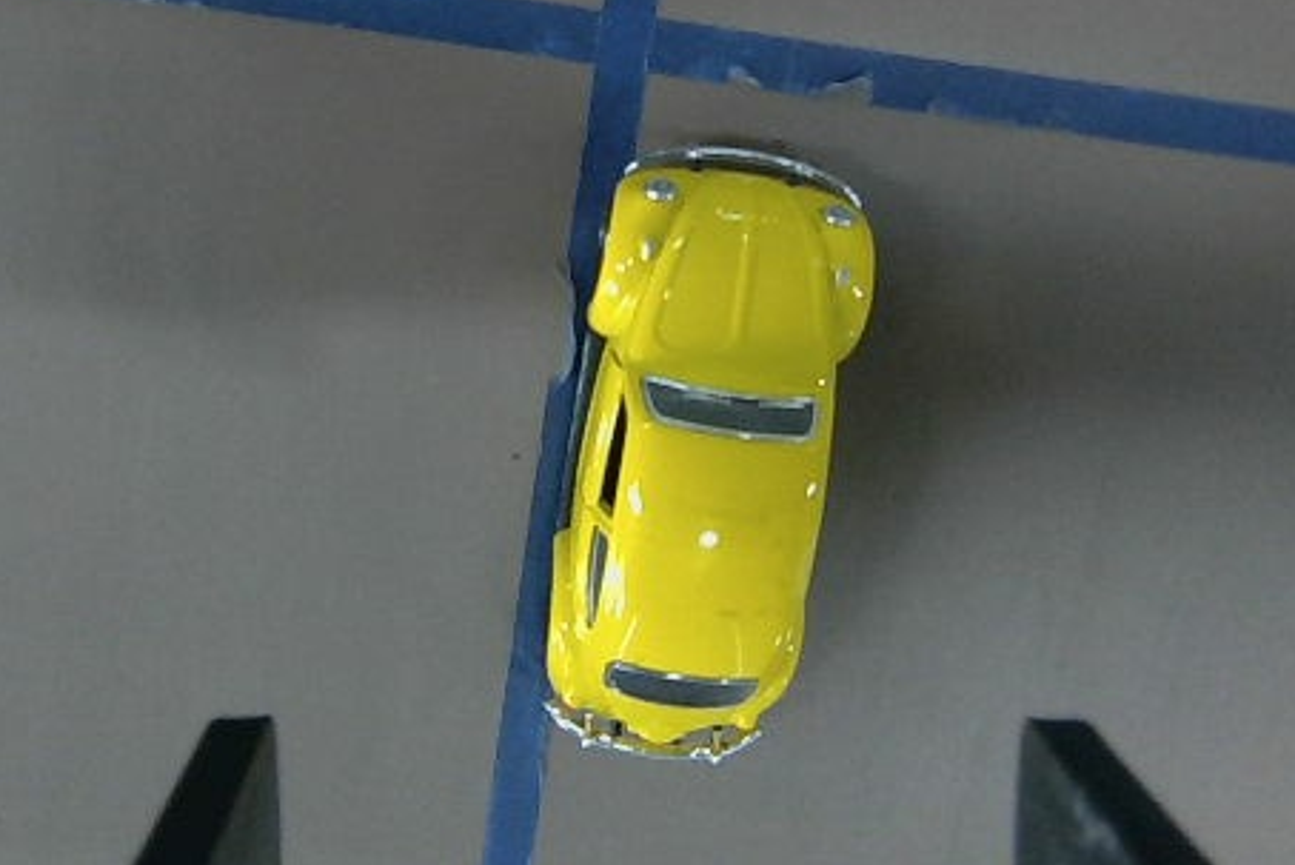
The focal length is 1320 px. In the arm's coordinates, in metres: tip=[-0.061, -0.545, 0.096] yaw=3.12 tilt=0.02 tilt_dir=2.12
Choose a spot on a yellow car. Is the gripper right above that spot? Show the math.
Yellow car: at (731, 306)
Spot straight below the gripper: (611, 583)
Error right in the image ≈ 0.021 m
Error up in the image ≈ 0.044 m
Image right, in the arm's axes = (cos(yaw), sin(yaw)) = (cos(3.12), sin(3.12)) = (-1.000, 0.022)
Image up, in the arm's axes = (-sin(yaw), cos(yaw)) = (-0.022, -1.000)
Move = error right × image right + error up × image up = 0.021 × (-1.000, 0.022) + 0.044 × (-0.022, -1.000) = (-0.022, -0.044) m
Goal = tip + move = (-0.061, -0.545) + (-0.022, -0.044) = (-0.083, -0.589) m
Distance to move = √((-0.022)² + (-0.044)²) = 0.049 m
Lined up (within 0.02 m)? 0.049 ≥ 0.02, so no
